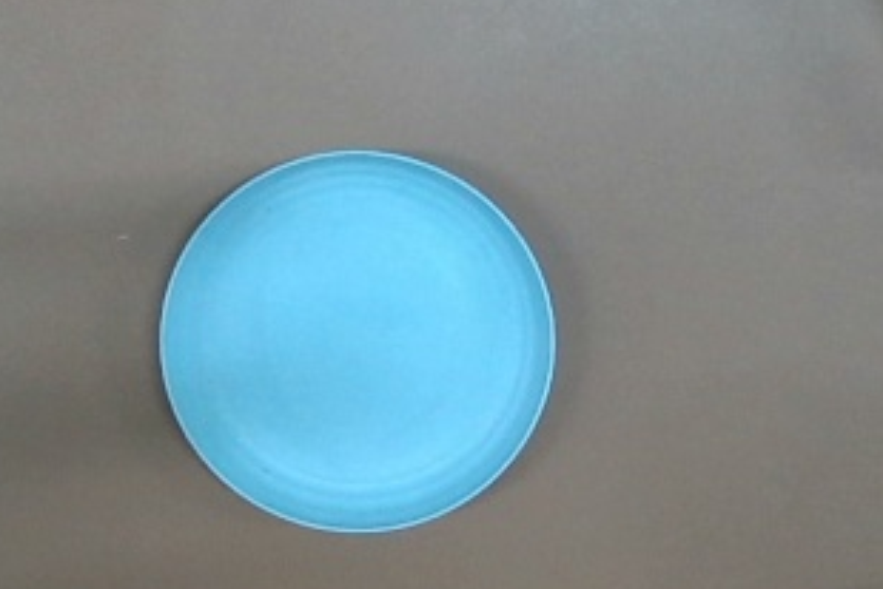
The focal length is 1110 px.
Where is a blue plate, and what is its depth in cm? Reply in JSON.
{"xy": [357, 342], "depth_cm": 58.4}
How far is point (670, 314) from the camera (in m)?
0.587
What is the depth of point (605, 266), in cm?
58.2
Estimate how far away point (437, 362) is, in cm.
58.6
